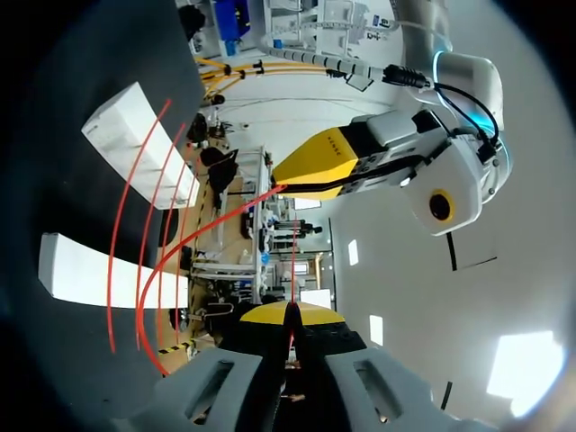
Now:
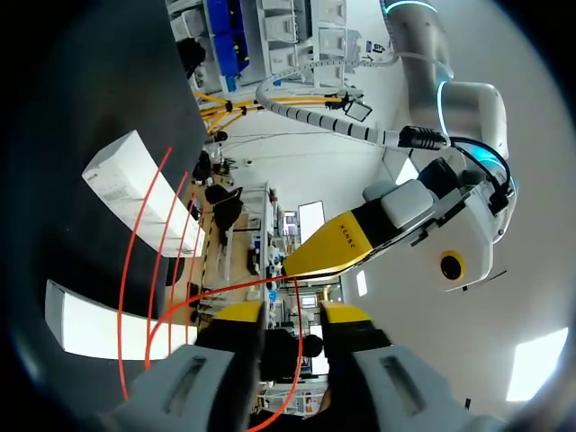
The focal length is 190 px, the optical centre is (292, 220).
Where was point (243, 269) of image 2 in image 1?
[236, 233]
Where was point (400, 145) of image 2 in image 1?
[385, 81]
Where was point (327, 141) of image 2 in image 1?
[324, 108]
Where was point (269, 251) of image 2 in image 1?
[263, 214]
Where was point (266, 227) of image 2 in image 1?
[261, 190]
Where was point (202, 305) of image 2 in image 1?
[196, 268]
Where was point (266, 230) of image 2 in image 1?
[261, 193]
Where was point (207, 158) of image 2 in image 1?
[203, 121]
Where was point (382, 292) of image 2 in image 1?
[373, 265]
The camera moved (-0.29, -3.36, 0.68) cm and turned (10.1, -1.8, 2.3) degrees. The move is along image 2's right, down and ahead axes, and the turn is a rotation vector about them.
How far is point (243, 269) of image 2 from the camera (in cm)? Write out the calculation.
Match in image 1: (236, 233)
Lens distortion: small
Corrected for the turn = (236, 233) rotated by (-10.1, 1.8, -2.3) degrees = (242, 269)
Shift in x = 242 - 243 = -1 px, too small to triangulate
Depth by eye ≈ 347.3 cm
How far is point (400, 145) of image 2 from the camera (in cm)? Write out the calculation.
Match in image 1: (385, 81)
Lens distortion: too large to triangulate
Depth by eye ≈ 9.4 cm
